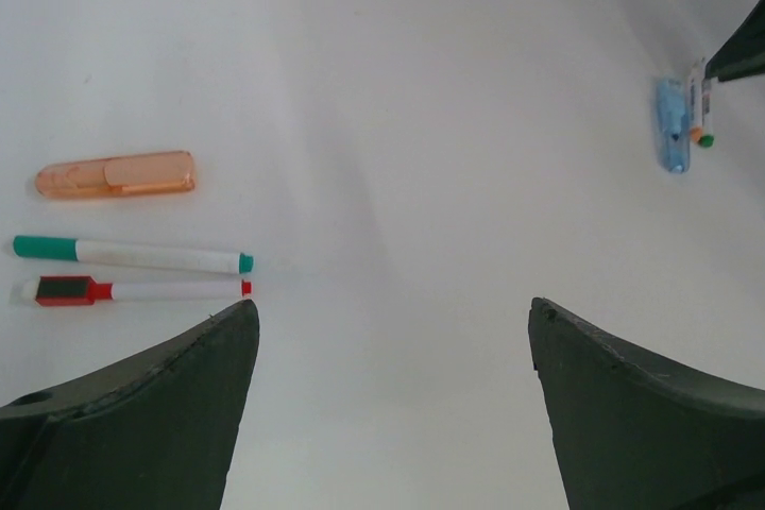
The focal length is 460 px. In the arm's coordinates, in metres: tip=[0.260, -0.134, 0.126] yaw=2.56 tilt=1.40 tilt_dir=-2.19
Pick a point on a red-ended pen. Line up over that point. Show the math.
Red-ended pen: pixel (136, 289)
Going straight down, the gripper lands at: (349, 393)
Gap right in the picture ≈ -0.120 m
Gap up in the picture ≈ 0.047 m
Picture right, in the arm's axes = (cos(yaw), sin(yaw)) = (cos(2.56), sin(2.56)) = (-0.836, 0.549)
Picture up, in the arm's axes = (-sin(yaw), cos(yaw)) = (-0.549, -0.836)
Move = gap right · picture right + gap up · picture up = -0.120 · (-0.836, 0.549) + 0.047 · (-0.549, -0.836) = (0.075, -0.105) m
Goal = tip + move = (0.260, -0.134) + (0.075, -0.105) = (0.335, -0.239) m
Distance to move = √(0.075² + (-0.105)²) = 0.129 m
Lined up already (within 0.02 m)? 0.129 ≥ 0.02, so no
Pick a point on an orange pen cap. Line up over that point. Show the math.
Orange pen cap: pixel (116, 174)
Going straight down, the gripper lands at: (349, 393)
Gap right in the picture ≈ -0.146 m
Gap up in the picture ≈ 0.115 m
Picture right, in the arm's axes = (cos(yaw), sin(yaw)) = (cos(2.56), sin(2.56)) = (-0.836, 0.549)
Picture up, in the arm's axes = (-sin(yaw), cos(yaw)) = (-0.549, -0.836)
Move = gap right · picture right + gap up · picture up = -0.146 · (-0.836, 0.549) + 0.115 · (-0.549, -0.836) = (0.059, -0.176) m
Goal = tip + move = (0.260, -0.134) + (0.059, -0.176) = (0.319, -0.310) m
Distance to move = √(0.059² + (-0.176)²) = 0.186 m
Lined up already (within 0.02 m)? 0.186 ≥ 0.02, so no
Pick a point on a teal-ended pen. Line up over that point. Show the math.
Teal-ended pen: pixel (132, 255)
Going straight down, the gripper lands at: (349, 393)
Gap right in the picture ≈ -0.126 m
Gap up in the picture ≈ 0.067 m
Picture right, in the arm's axes = (cos(yaw), sin(yaw)) = (cos(2.56), sin(2.56)) = (-0.836, 0.549)
Picture up, in the arm's axes = (-sin(yaw), cos(yaw)) = (-0.549, -0.836)
Move = gap right · picture right + gap up · picture up = -0.126 · (-0.836, 0.549) + 0.067 · (-0.549, -0.836) = (0.069, -0.125) m
Goal = tip + move = (0.260, -0.134) + (0.069, -0.125) = (0.329, -0.259) m
Distance to move = √(0.069² + (-0.125)²) = 0.143 m
Lined up already (within 0.02 m)? 0.143 ≥ 0.02, so no
